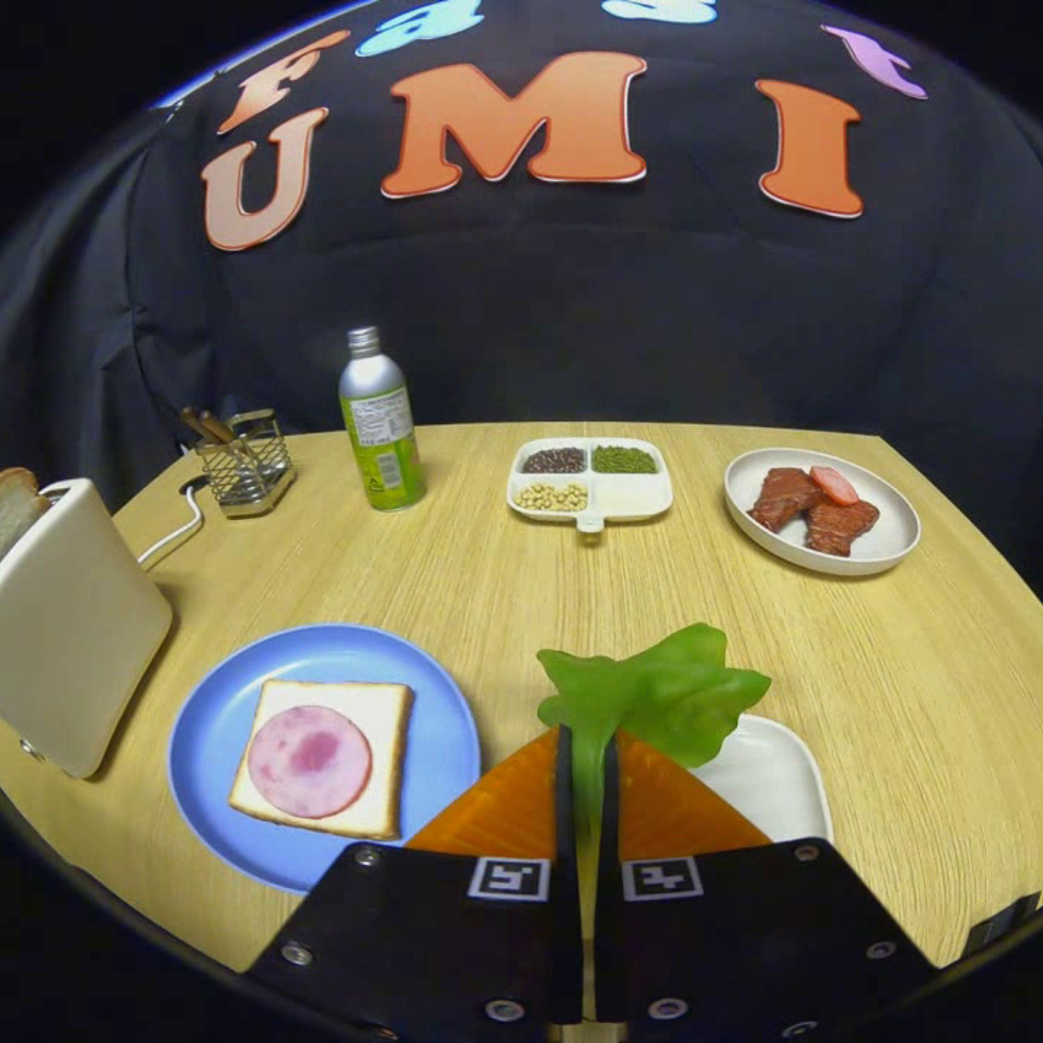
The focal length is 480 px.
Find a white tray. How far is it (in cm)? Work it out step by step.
Position in the image: (630, 497)
Endpoints: (507, 485), (671, 485)
Size in pixels = 671 - 507 = 164 px
Actual size ≈ 16.5 cm
Distance from the camera = focal length * actual size / size in pixels = 480 * 16.5 / 164 = 48.3 cm
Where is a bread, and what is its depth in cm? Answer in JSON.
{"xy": [374, 704], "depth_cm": 23.8}
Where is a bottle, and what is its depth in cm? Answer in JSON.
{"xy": [374, 393], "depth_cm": 37.1}
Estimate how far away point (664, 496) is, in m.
0.452
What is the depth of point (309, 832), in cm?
16.8
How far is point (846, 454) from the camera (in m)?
0.602
